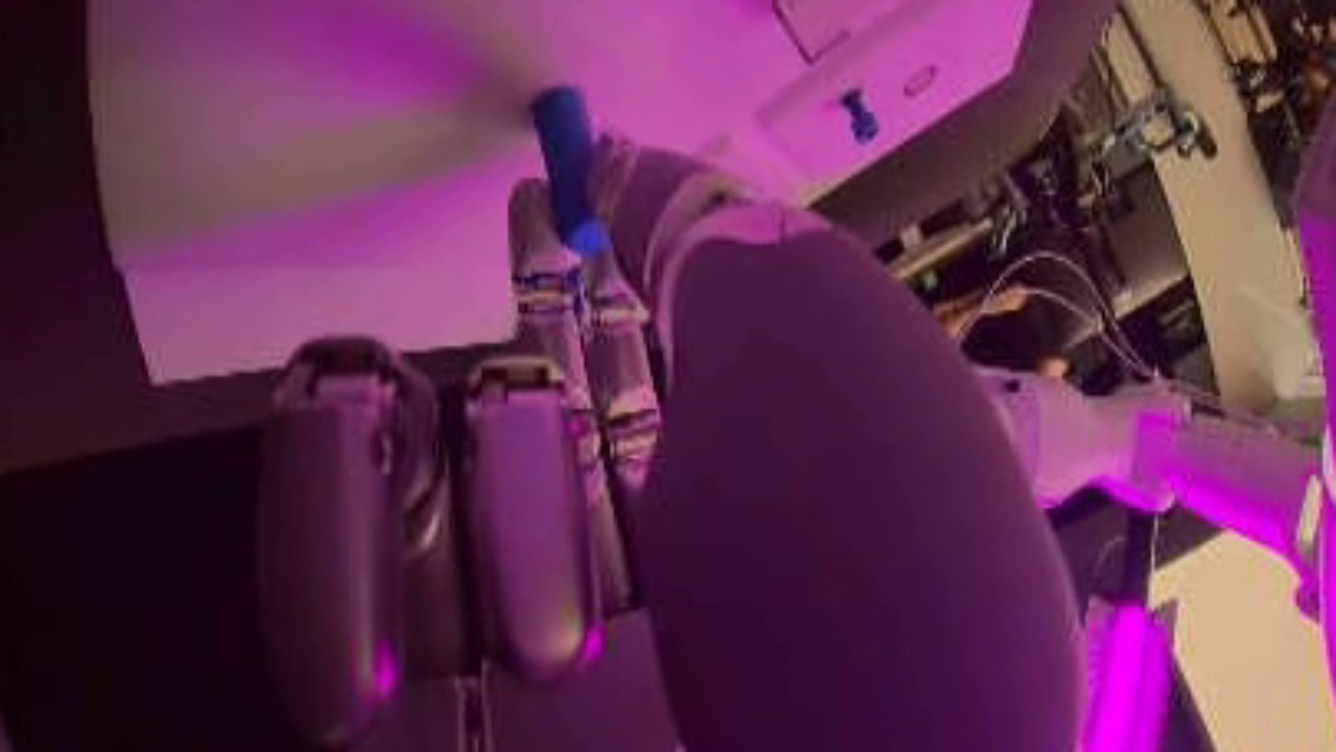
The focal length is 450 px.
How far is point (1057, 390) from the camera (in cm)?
35.0
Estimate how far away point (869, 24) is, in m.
0.167
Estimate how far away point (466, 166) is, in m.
0.143
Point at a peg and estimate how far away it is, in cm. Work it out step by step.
Location: (565, 163)
Opposite edges: (555, 87), (590, 258)
Apparent size = sqrt((590 - 555)**2 + (258 - 87)**2) = 175 px
Physical size ~ 4.6 cm
Depth = focal length * physical size / apparent size = 450 * 4.6 / 175 = 11.8 cm
